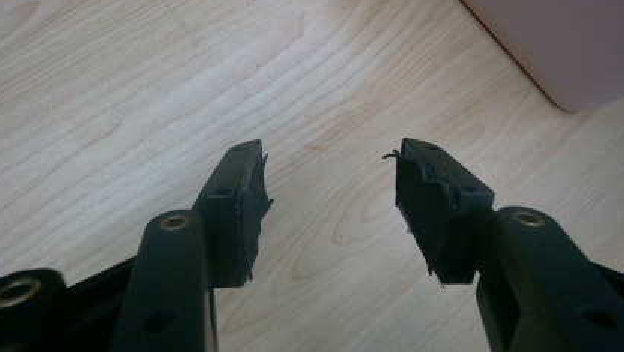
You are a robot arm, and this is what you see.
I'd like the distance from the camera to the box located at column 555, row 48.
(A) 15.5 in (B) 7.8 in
B
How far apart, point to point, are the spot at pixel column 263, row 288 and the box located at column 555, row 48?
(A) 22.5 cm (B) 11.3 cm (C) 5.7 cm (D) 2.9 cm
A
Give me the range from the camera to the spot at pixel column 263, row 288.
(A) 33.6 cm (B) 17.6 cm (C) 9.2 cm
B
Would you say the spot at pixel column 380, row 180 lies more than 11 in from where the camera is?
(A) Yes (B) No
B
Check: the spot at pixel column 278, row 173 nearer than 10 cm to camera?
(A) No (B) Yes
A
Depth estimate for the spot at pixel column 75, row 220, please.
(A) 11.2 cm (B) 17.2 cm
B
